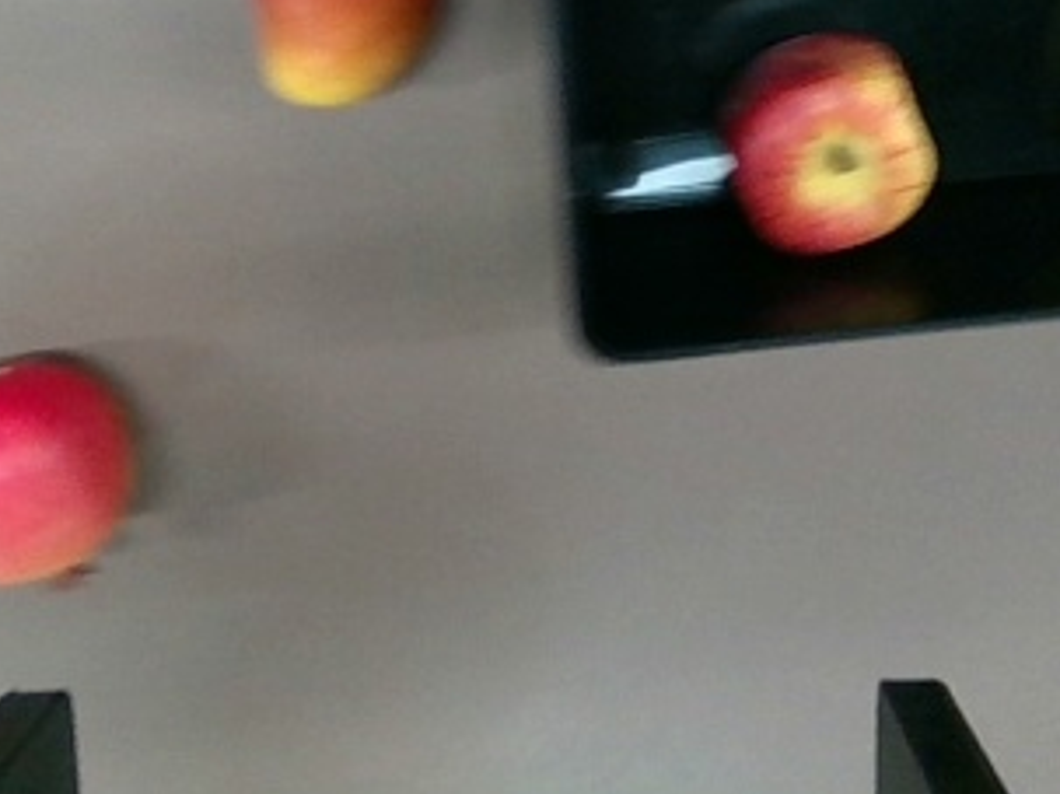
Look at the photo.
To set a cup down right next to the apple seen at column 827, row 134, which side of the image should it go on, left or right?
Right
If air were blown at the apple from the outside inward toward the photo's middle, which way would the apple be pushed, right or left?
Left
